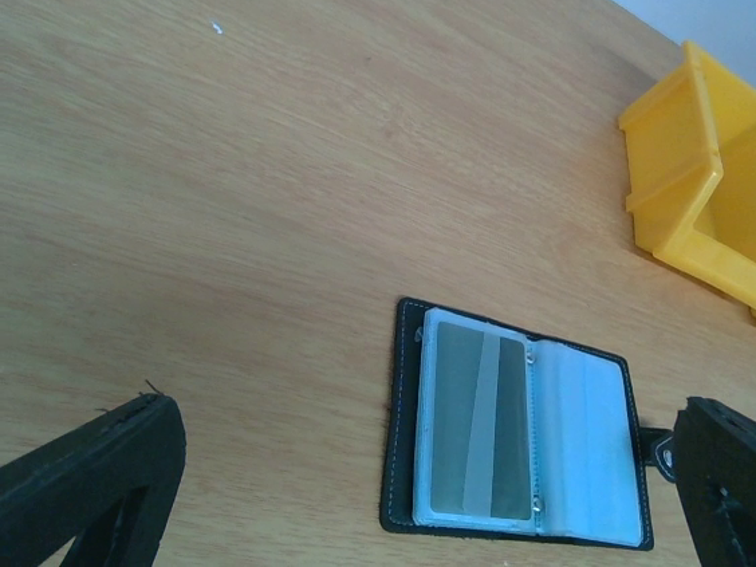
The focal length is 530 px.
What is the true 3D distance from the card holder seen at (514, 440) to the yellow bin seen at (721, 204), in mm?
326 millimetres
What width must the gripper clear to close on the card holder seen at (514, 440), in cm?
10.2 centimetres
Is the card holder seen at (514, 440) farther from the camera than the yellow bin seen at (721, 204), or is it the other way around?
The yellow bin
